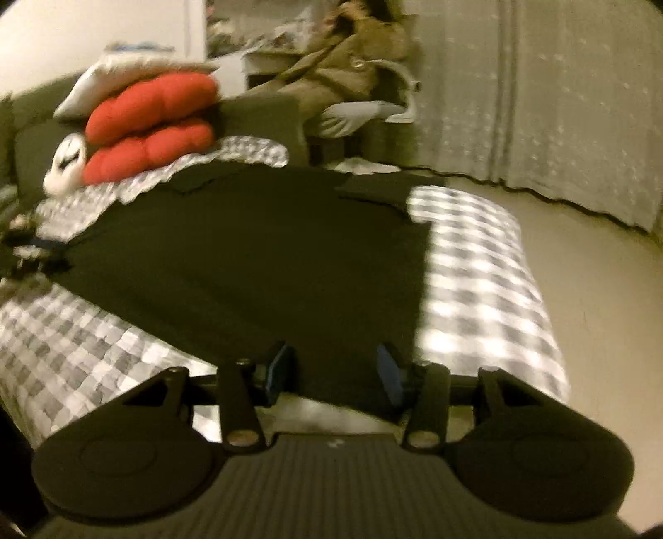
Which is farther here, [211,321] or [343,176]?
[343,176]

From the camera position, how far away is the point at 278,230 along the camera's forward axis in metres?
0.271

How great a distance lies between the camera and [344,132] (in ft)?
3.684

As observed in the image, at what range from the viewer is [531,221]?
1.200m

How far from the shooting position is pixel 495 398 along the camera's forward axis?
0.069m

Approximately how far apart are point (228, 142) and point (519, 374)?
767 mm

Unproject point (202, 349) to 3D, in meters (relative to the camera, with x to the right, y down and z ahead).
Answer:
(-0.071, 0.040, 0.152)

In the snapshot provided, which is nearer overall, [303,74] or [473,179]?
[303,74]

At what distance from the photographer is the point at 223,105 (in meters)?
0.658

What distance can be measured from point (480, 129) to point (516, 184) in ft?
1.201

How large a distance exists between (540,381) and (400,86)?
136.4cm

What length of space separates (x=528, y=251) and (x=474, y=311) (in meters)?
1.039

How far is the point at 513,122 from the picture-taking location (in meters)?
1.281

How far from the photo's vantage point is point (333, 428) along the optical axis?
0.391ft

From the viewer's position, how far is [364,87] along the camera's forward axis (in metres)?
1.073

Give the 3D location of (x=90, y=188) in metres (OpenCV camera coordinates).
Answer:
(-0.554, -0.197, 0.518)

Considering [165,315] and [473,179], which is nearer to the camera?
[165,315]

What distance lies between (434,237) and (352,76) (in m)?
1.089

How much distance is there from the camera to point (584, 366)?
552 mm

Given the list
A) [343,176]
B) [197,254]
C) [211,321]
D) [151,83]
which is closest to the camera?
[211,321]

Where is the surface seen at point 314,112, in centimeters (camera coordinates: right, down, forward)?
(-7.1, -59.4, 101.5)

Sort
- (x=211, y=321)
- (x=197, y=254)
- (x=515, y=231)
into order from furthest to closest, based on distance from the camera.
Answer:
(x=515, y=231) → (x=197, y=254) → (x=211, y=321)

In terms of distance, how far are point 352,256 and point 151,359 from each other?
15.5 cm
